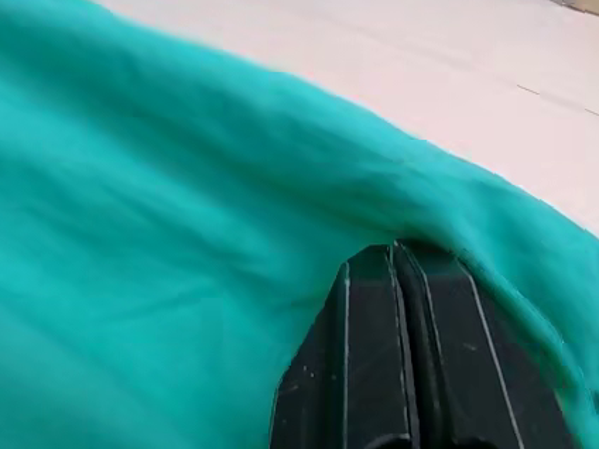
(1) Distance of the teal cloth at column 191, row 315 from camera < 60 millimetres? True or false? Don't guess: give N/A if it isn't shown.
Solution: False.
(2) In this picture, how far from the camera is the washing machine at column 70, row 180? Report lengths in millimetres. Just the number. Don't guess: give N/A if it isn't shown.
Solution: N/A
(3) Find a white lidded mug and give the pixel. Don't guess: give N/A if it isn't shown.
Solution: N/A
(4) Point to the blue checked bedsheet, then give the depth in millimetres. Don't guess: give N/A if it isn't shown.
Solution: N/A
